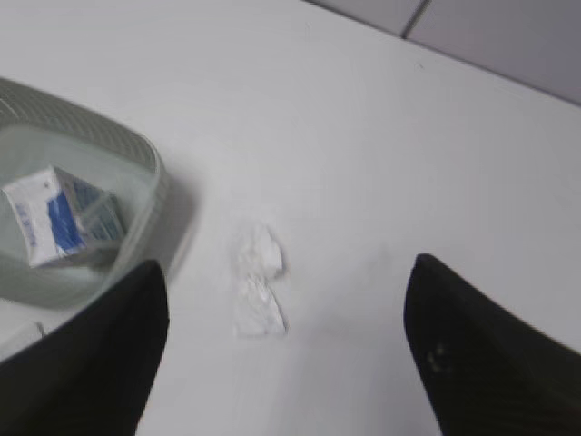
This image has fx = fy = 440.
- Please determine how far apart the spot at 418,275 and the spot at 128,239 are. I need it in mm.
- The spot at 418,275 and the spot at 128,239 sit about 287 mm from each other.
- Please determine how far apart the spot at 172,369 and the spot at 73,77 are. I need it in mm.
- The spot at 172,369 and the spot at 73,77 sit about 285 mm from each other.
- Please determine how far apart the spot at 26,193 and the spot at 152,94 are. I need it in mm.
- The spot at 26,193 and the spot at 152,94 sit about 149 mm from each other.
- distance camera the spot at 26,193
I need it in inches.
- The spot at 26,193 has a depth from the camera of 12.9 in.
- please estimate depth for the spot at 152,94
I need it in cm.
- From the lens, the spot at 152,94 is about 42.5 cm away.
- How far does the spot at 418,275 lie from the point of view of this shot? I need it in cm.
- Looking through the camera, the spot at 418,275 is about 10.9 cm away.
